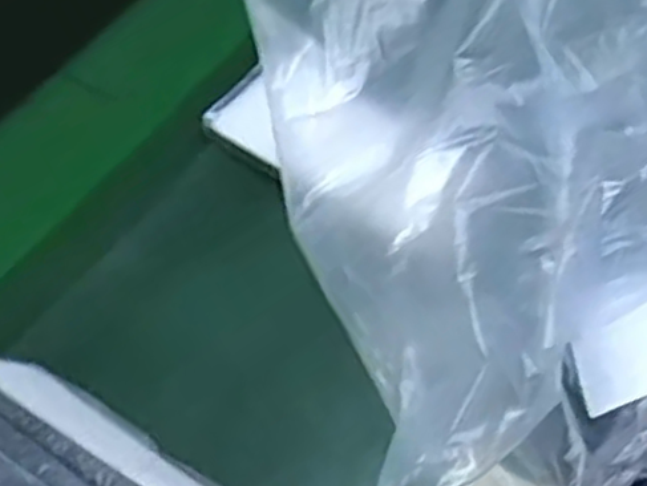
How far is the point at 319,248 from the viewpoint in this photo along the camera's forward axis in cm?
48.2

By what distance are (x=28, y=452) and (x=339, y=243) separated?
0.169 m

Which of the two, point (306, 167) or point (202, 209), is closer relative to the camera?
point (306, 167)

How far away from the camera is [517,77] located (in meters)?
0.476

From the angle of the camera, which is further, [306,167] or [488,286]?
[306,167]

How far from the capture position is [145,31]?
66.3cm

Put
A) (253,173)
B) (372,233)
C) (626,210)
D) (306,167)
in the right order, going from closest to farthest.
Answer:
1. (626,210)
2. (372,233)
3. (306,167)
4. (253,173)

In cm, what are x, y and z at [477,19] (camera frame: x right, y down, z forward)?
(8.1, -11.7, 48.2)

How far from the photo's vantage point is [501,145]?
446 millimetres

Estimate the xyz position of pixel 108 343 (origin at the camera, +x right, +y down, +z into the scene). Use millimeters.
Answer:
(-117, 56, 538)

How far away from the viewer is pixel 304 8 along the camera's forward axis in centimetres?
53.5

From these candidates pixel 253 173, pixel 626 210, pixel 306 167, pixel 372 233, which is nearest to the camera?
pixel 626 210

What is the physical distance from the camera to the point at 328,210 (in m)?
0.483

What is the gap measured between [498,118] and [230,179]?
192 mm

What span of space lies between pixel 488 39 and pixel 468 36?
11mm

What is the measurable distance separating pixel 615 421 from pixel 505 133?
157mm

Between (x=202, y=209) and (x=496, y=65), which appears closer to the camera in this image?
(x=496, y=65)

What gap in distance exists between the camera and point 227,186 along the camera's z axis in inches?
22.75

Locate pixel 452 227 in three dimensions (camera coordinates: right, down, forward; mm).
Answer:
(59, -7, 419)

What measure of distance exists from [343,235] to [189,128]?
7.42 inches

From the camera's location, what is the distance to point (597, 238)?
38.7 cm

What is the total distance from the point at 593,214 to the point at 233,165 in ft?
0.860

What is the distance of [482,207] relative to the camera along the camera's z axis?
43.1cm
